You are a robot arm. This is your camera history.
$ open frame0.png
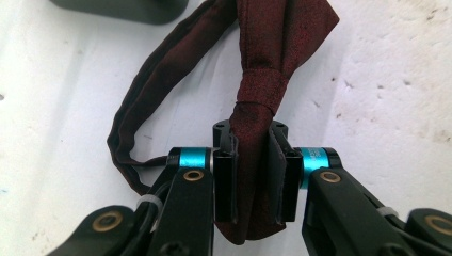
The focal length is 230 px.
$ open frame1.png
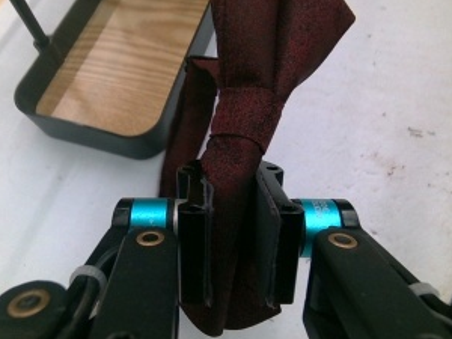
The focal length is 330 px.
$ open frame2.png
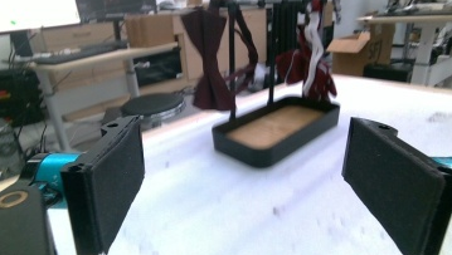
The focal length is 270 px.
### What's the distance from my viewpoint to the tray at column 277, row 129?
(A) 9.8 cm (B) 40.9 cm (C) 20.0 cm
(B)

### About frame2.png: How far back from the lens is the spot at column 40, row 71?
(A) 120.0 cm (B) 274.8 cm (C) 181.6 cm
(A)

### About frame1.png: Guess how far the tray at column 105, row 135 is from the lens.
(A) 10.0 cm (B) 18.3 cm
(B)

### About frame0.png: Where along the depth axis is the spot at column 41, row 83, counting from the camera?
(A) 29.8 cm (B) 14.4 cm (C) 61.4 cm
(B)

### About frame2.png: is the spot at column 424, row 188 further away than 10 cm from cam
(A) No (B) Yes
(A)

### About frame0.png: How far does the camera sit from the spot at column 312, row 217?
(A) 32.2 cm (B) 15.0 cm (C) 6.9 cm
(C)

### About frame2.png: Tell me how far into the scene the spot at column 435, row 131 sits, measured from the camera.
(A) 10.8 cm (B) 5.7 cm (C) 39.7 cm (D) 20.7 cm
(C)

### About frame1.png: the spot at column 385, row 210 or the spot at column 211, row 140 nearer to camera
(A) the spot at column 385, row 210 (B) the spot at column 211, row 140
(B)

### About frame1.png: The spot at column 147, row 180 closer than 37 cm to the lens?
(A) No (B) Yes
(B)

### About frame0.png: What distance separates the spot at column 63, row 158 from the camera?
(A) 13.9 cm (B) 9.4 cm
(A)

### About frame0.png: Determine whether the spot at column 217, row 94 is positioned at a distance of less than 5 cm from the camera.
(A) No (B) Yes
(A)

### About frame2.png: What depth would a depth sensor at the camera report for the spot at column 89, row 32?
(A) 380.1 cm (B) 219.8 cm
(B)

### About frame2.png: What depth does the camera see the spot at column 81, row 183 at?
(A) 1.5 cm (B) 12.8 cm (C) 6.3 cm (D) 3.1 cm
(C)

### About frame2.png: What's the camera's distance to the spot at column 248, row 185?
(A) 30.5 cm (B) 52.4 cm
(A)

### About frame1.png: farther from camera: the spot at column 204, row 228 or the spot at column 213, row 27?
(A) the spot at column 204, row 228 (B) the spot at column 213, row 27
(B)

